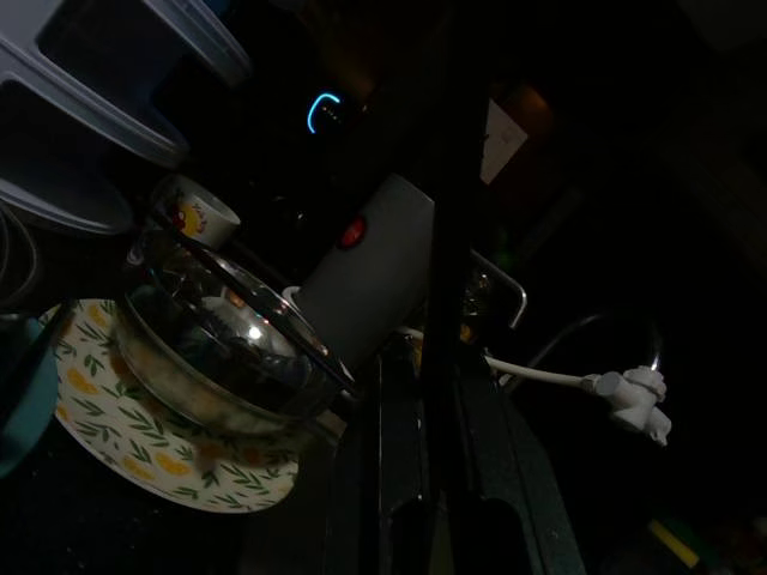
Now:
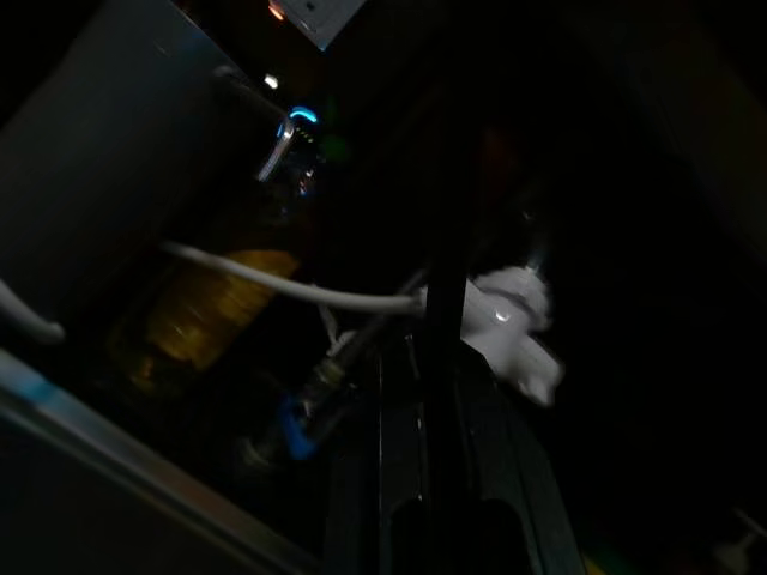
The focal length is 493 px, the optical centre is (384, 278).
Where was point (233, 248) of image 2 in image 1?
hidden
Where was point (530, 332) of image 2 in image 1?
[656, 405]
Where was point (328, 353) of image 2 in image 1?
hidden
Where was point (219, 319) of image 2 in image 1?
hidden
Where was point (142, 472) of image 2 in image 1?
hidden
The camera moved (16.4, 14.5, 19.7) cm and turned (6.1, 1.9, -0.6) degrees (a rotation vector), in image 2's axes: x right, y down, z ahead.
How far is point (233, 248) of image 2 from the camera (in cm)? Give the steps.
In image 1: hidden, so can't triangulate
Depth by eye ≈ 41.6 cm
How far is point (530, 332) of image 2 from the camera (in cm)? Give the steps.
In image 1: (656, 405)
Lens distortion: small
With the camera's turn undone = (656, 405) rotated by (-6.1, -1.9, 0.6) degrees = (642, 463)
Parallax in y = 463 − 332 = 131 px
Pixels from centre = 463 − 278 = 185 px
Depth = (focal length × move down − pixels from centre × move ahead) / parallax = (493 × 14.5 − 185 × 19.7) / 131 = (7148.5 − 3644.5) / 131 = 3504 / 131 = 26.7 cm
